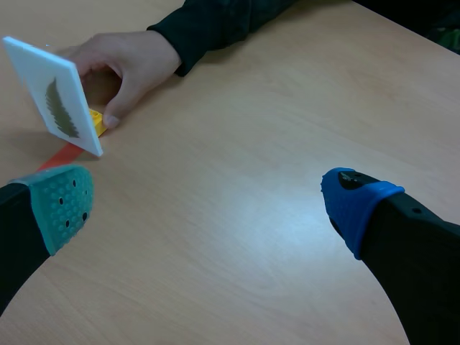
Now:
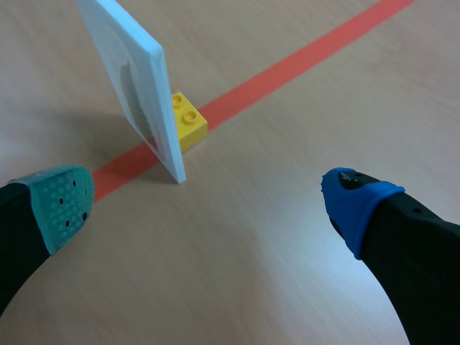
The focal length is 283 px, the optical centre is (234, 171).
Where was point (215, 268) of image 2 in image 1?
[137, 199]
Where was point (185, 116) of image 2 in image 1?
[92, 116]
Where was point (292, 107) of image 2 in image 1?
[161, 98]
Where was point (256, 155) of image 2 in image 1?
[145, 131]
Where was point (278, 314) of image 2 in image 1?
[181, 211]
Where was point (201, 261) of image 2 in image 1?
[128, 198]
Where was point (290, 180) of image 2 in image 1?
[169, 140]
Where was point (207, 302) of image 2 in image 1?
[138, 218]
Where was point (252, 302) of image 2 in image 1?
[165, 210]
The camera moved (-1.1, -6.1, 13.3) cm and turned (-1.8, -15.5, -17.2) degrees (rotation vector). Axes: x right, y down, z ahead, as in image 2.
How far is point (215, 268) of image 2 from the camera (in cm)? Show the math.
Same point in image 1: (137, 199)
Lens distortion: small
Corrected for the turn = (137, 199) rotated by (1.8, 15.5, 17.2) degrees = (214, 172)
Shift in y = 172 - 268 = -96 px
Pixels from centre = 172 - 171 = 1 px
Depth = (focal length · move down - pixels from centre · move ahead) / shift = (283 · (-6.1) - 1 · 13.3) / (-96) = (-1726.3 - 13.3) / (-96) = -1739.6 / (-96) = 18.1 cm
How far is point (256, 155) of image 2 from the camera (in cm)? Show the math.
Same point in image 1: (145, 131)
Lens distortion: small
Corrected for the turn = (145, 131) rotated by (1.8, 15.5, 17.2) degrees = (239, 111)
Shift in y = 111 - 155 = -44 px
Pixels from centre = 111 - 171 = -60 px
Depth = (focal length · move down - pixels from centre · move ahead) / shift = (283 · (-6.1) - (-60) · 13.3) / (-44) = (-1726.3 - (-798)) / (-44) = -928.3 / (-44) = 21.1 cm
